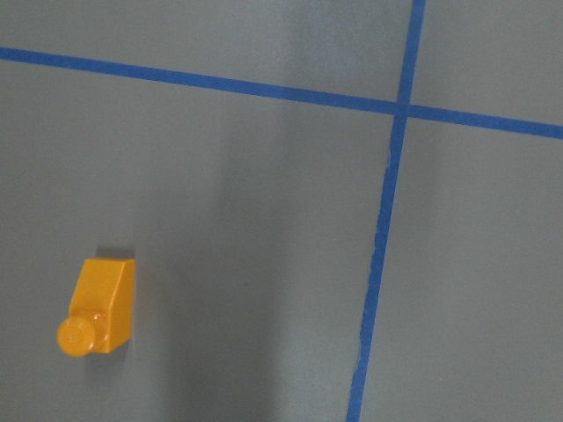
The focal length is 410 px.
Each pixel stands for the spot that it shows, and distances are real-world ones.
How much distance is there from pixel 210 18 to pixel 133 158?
0.128m

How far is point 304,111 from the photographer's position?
1.051 ft

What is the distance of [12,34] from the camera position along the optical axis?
0.330 metres

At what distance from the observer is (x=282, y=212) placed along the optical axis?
32.0 cm

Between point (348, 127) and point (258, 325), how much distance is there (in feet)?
0.561

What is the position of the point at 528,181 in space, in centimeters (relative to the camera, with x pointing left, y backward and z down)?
(-18.9, -31.3, -2.2)

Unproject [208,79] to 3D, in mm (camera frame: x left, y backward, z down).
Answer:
(58, -323, -103)

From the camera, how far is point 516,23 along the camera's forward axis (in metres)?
0.314

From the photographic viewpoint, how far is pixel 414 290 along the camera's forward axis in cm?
31.6

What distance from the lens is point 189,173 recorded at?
323 millimetres

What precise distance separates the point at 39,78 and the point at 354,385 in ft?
1.155

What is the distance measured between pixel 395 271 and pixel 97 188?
245 millimetres

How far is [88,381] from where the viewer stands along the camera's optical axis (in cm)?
32.5

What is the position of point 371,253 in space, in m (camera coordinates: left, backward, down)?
(-0.069, -0.317, 0.034)

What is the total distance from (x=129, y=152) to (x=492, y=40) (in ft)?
0.977

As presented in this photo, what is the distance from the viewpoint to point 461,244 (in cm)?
31.5

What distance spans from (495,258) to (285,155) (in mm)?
181

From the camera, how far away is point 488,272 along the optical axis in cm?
31.4
